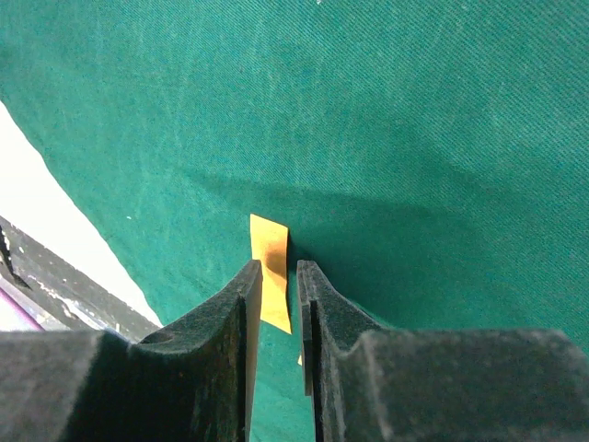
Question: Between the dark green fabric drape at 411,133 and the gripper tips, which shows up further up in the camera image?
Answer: the dark green fabric drape at 411,133

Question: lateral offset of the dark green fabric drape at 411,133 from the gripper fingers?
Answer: 1.5 inches to the right

